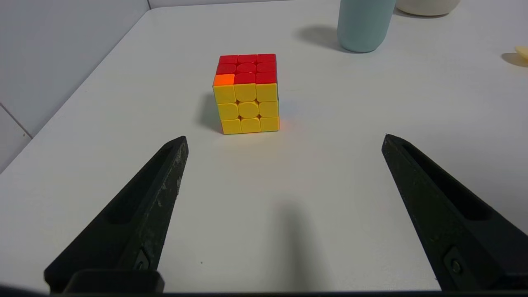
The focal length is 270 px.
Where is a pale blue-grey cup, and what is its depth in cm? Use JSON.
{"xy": [365, 15], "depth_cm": 33.0}
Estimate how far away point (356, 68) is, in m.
0.341
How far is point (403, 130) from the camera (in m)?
0.255
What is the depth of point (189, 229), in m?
0.195
